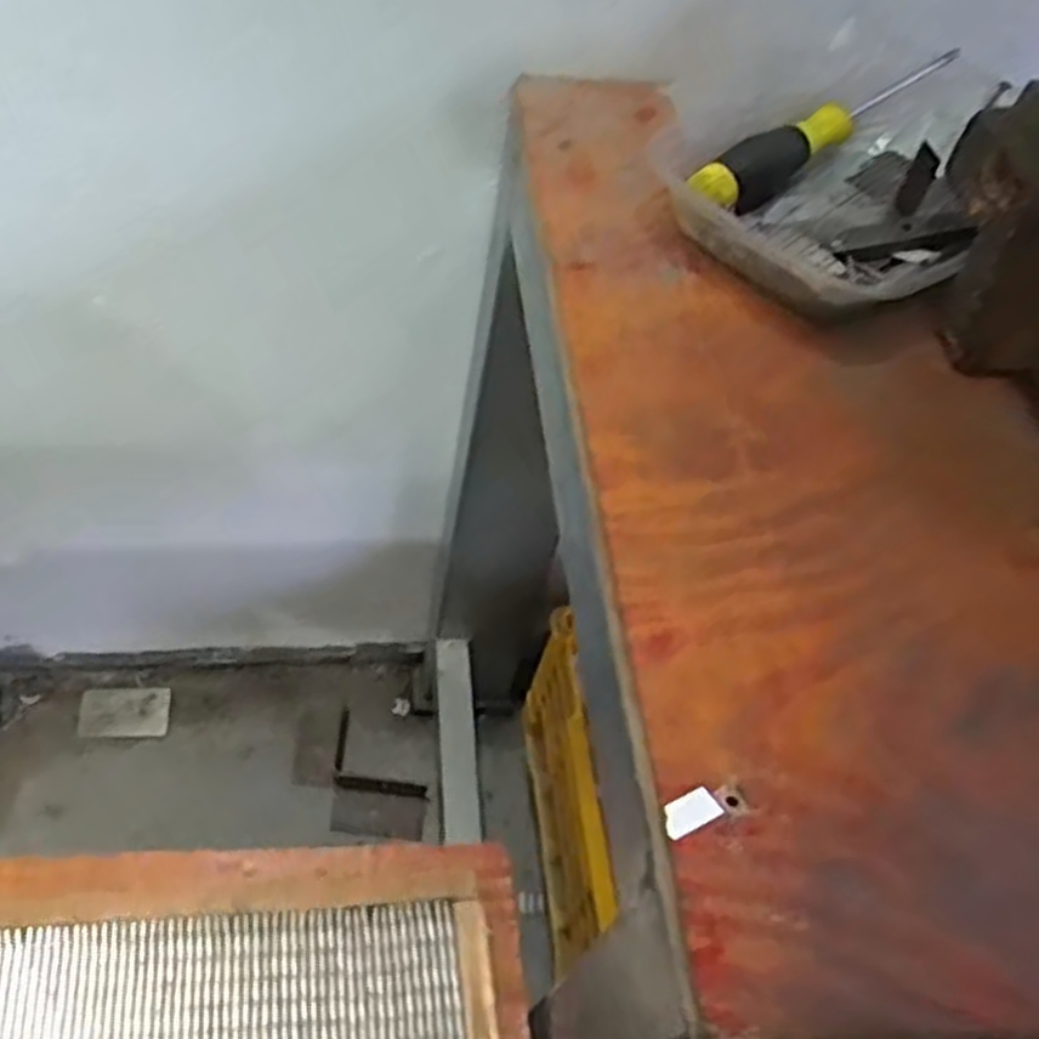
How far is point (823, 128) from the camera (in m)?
0.47
